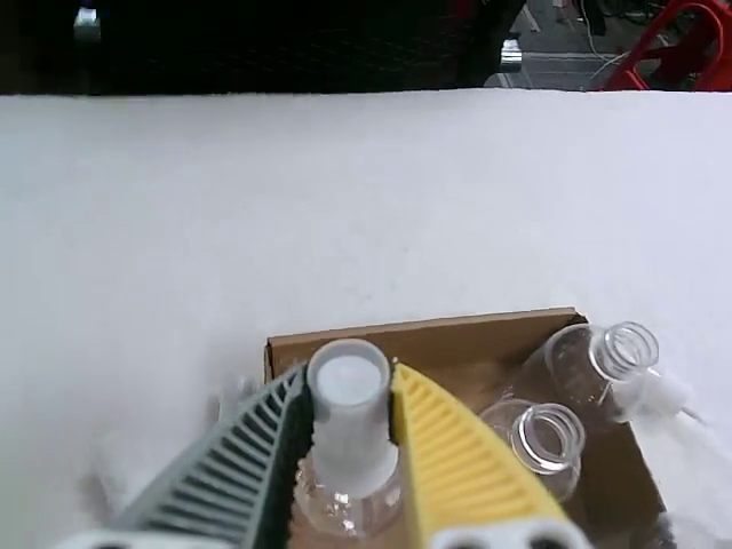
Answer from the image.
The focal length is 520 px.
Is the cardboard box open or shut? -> Open at the top
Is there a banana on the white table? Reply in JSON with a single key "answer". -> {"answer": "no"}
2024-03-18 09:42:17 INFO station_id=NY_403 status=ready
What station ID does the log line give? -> NY_403
Checking: how far is the spot at pixel (96,269) from my camera right now? Give it in cm. -> It's 30.1 centimeters away.
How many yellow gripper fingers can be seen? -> There is one yellow gripper finger.
